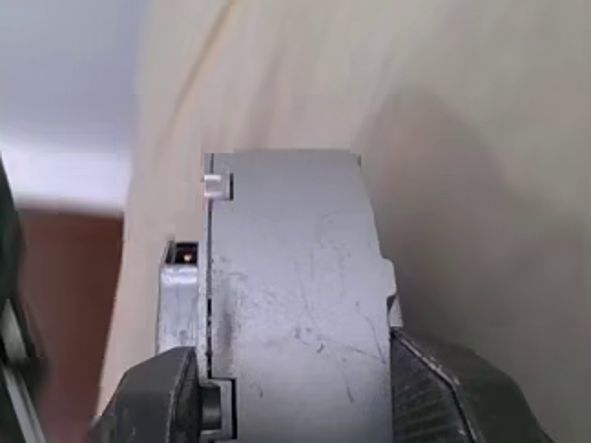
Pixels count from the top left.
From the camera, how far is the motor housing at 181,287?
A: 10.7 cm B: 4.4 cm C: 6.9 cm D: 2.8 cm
A
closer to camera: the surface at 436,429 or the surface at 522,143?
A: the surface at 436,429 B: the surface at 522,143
A
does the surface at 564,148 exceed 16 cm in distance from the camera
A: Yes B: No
B
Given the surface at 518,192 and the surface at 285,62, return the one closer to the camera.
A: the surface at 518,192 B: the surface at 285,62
A
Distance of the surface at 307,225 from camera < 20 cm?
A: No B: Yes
B
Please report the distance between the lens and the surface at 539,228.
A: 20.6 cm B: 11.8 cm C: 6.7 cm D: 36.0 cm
B
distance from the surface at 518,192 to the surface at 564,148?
1.1 cm.
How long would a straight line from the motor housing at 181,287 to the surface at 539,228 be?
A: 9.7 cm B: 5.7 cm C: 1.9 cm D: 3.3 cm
B
